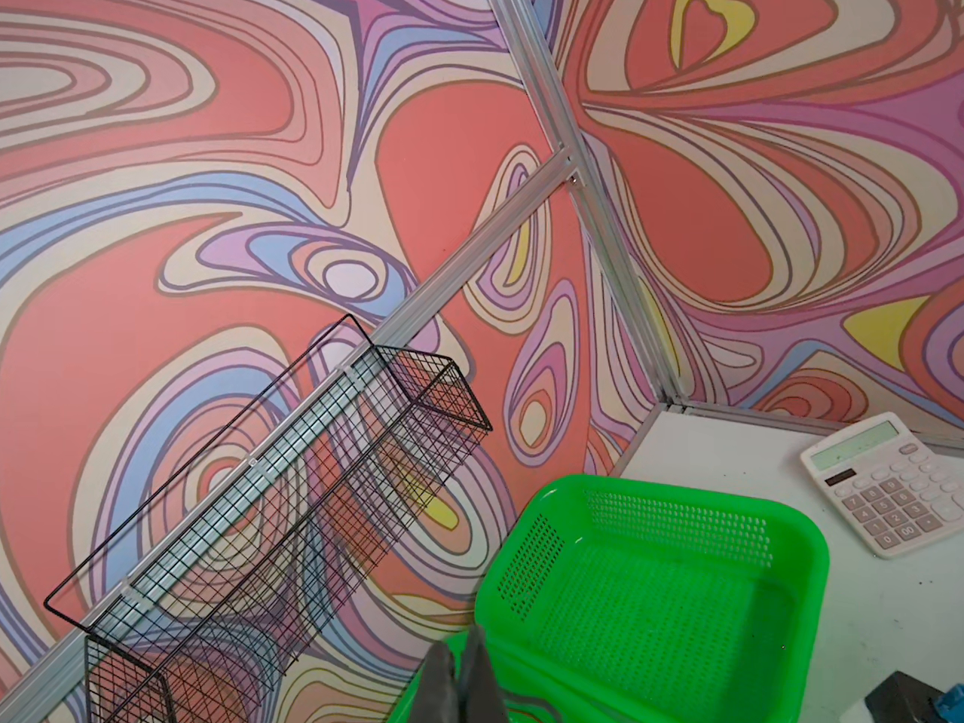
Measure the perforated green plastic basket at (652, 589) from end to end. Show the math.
Real size ≈ 37.7 cm
Edges: (485, 578), (812, 644)
Size in the image = √((812 - 485)² + (644 - 578)²) = 334 px
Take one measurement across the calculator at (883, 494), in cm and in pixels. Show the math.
Real size ≈ 12.3 cm
Edges: (850, 523), (933, 453)
Size in the image = √((933 - 850)² + (523 - 453)²) = 109 px
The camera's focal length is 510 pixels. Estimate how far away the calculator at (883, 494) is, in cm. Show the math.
Depth = focal length · real size / size in the image = 510 · 12.3 / 109 = 57.6 cm
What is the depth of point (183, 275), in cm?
50.6
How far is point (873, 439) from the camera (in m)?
0.63
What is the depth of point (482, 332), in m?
0.72
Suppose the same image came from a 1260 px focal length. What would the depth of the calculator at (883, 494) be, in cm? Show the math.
Depth = focal length · real size / size in the image = 1260 · 12.3 / 109 = 142.2 cm
